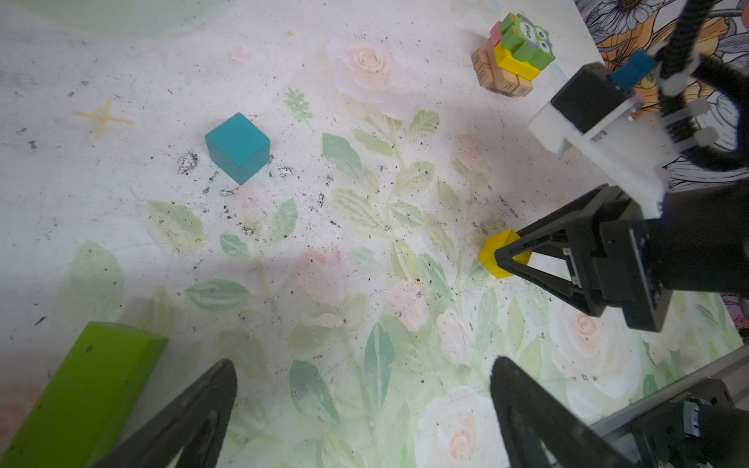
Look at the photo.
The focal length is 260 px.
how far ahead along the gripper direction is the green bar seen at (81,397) 1.6 cm
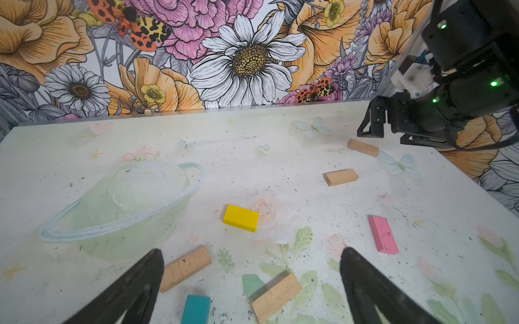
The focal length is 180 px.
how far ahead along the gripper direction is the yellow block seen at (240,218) 18.7 cm
